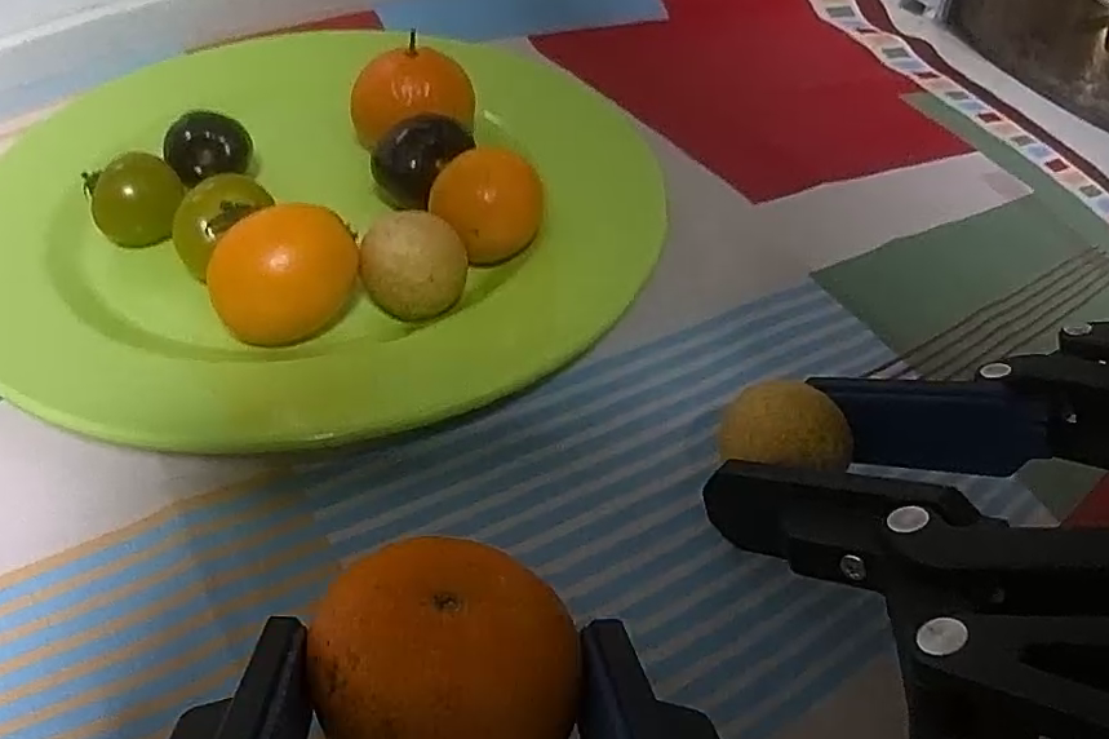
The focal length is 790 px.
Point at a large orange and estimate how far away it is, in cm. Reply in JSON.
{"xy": [443, 669], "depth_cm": 9.9}
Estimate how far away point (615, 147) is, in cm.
23.9
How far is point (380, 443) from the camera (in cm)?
18.0
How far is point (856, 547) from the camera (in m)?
0.116
